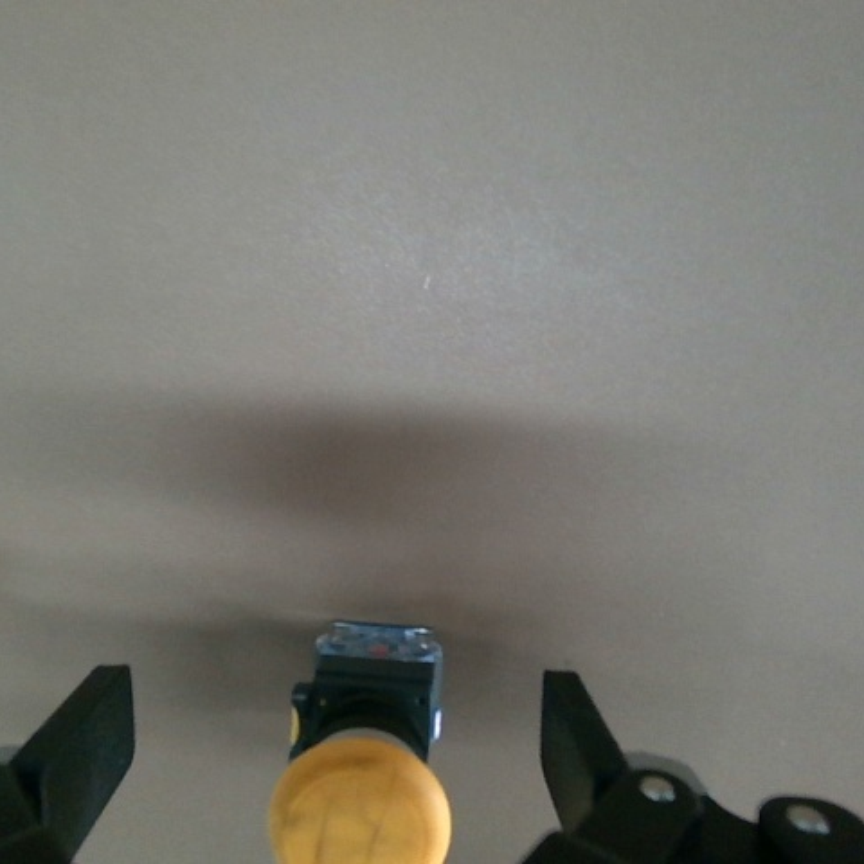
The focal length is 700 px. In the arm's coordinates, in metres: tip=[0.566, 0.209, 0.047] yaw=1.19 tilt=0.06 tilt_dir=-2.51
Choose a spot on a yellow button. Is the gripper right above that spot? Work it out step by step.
Yellow button: at (359, 810)
Spot straight below the gripper: (362, 609)
Gap right in the picture ≈ 0.005 m
Gap up in the picture ≈ -0.016 m
Picture right, in the arm's axes = (cos(yaw), sin(yaw)) = (cos(1.19), sin(1.19)) = (0.372, 0.928)
Picture up, in the arm's axes = (-sin(yaw), cos(yaw)) = (-0.928, 0.372)
Move = gap right × picture right + gap up × picture up = 0.005 × (0.372, 0.928) + (-0.016) × (-0.928, 0.372) = (0.017, -0.001) m
New position = tip + move = (0.566, 0.209) + (0.017, -0.001) = (0.583, 0.208) m
Distance to move = √(0.017² + (-0.001)²) = 0.017 m
Lined up (within 0.02 m)? 0.017 < 0.02, so yes
